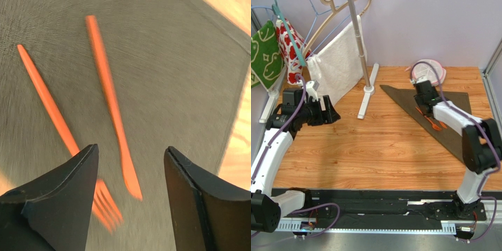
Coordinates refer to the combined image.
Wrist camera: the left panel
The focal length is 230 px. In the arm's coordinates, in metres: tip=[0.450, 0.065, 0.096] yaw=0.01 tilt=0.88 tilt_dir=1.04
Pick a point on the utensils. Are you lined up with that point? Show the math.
Utensils: pixel (108, 99)
Spot straight below the gripper: (89, 131)
Offset right in the image ≈ 0.019 m
Offset up in the image ≈ 0.030 m
Image right, in the arm's axes = (cos(yaw), sin(yaw)) = (cos(0.01), sin(0.01)) = (1.000, 0.010)
Image up, in the arm's axes = (-sin(yaw), cos(yaw)) = (-0.010, 1.000)
Move = offset right × image right + offset up × image up = 0.019 × (1.000, 0.010) + 0.030 × (-0.010, 1.000) = (0.019, 0.030) m
Target = tip + move = (0.450, 0.065) + (0.019, 0.030) = (0.469, 0.095) m
Length of the move = √(0.019² + 0.030²) = 0.036 m
Lined up (within 0.02 m)? 0.036 ≥ 0.02, so no
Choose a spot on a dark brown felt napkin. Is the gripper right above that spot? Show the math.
Dark brown felt napkin: pixel (184, 89)
Spot straight below the gripper: (89, 131)
Offset right in the image ≈ 0.117 m
Offset up in the image ≈ 0.039 m
Image right, in the arm's axes = (cos(yaw), sin(yaw)) = (cos(0.01), sin(0.01)) = (1.000, 0.010)
Image up, in the arm's axes = (-sin(yaw), cos(yaw)) = (-0.010, 1.000)
Move = offset right × image right + offset up × image up = 0.117 × (1.000, 0.010) + 0.039 × (-0.010, 1.000) = (0.117, 0.040) m
Target = tip + move = (0.450, 0.065) + (0.117, 0.040) = (0.567, 0.105) m
Length of the move = √(0.117² + 0.040²) = 0.124 m
Lined up (within 0.02 m)? 0.124 ≥ 0.02, so no
